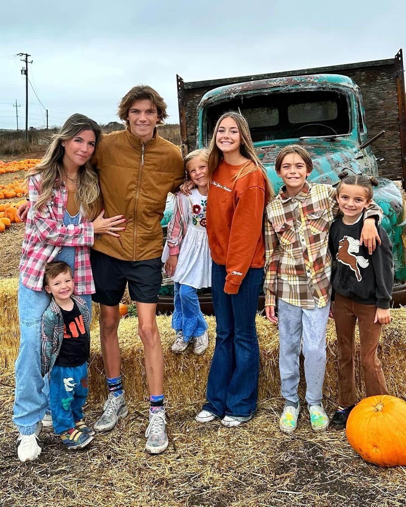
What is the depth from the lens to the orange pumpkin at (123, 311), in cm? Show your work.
Edges: (121, 302), (122, 317)
Actual span across the line of sight ~ 17.1 cm
Span in pixels = sqrt((122 - 121)**2 + (317 - 302)**2) = 15 px
Focal length ~ 490 px
Depth = focal length * actual span / span in pixels = 490 * 17.1 / 15 = 558.6 cm
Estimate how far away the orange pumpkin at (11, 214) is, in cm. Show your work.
Edges: (11, 207), (11, 222)
Actual span across the line of sight ~ 35.4 cm
Span in pixels = 222 - 207 = 15 px
Depth = focal length * actual span / span in pixels = 490 * 35.4 / 15 = 1156.4 cm
